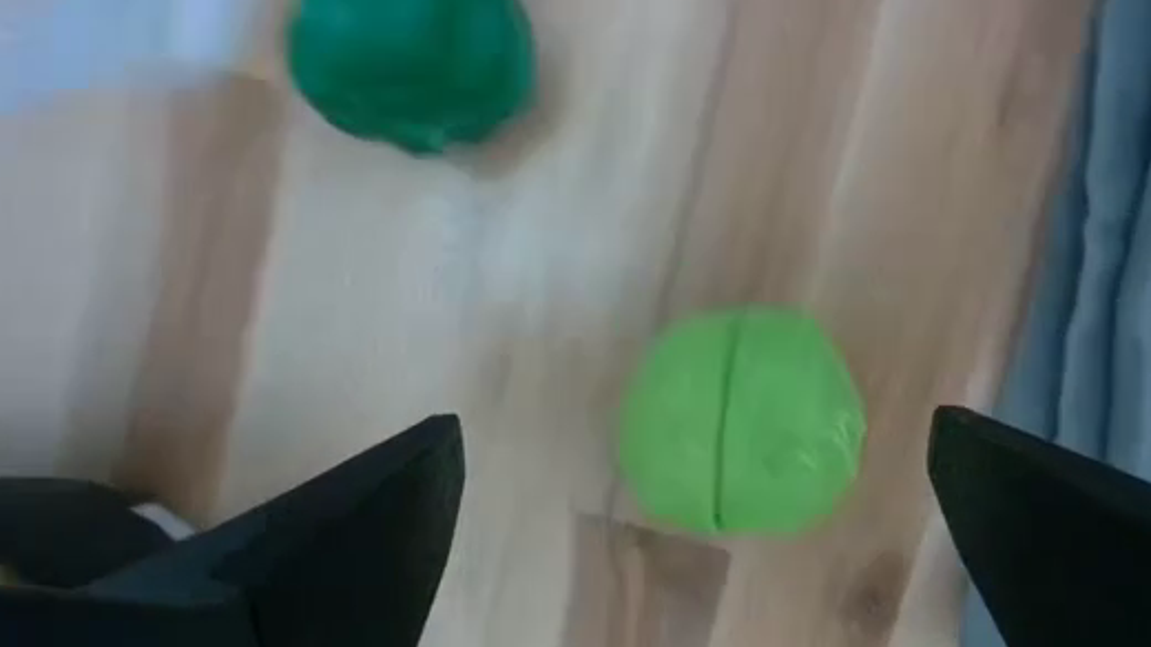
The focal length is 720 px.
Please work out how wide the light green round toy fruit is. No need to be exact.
49 mm
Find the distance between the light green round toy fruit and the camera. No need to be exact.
136 mm
